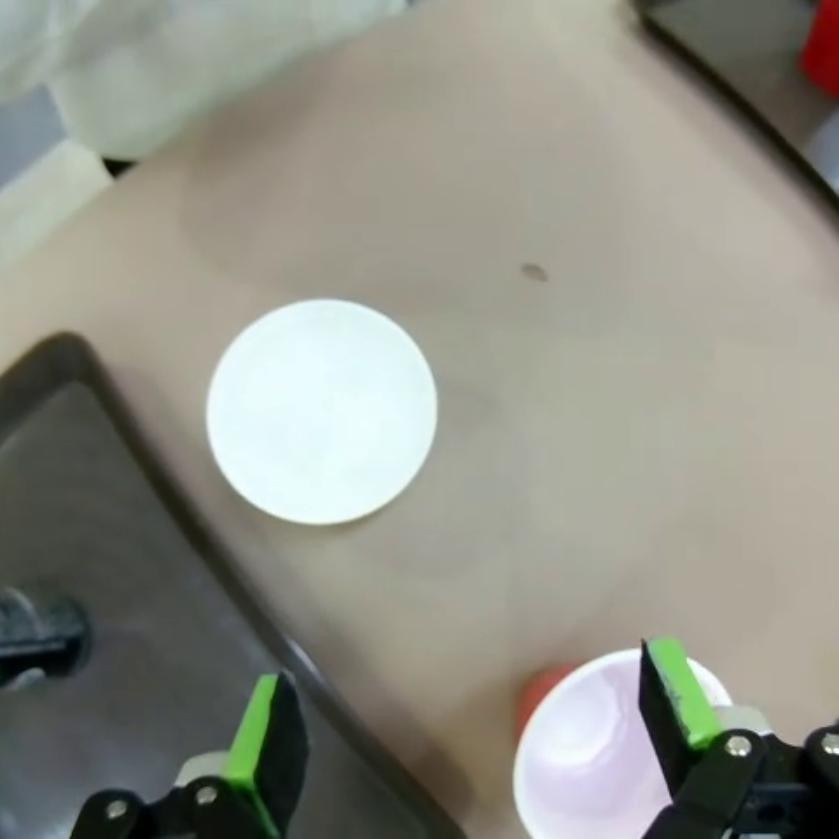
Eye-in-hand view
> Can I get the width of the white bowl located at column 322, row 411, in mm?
112 millimetres.
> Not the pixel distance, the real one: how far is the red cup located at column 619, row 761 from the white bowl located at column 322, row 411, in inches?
9.4 inches.
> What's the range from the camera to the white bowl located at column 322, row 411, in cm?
30.3 centimetres.
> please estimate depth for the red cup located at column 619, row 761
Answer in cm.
29.7 centimetres.
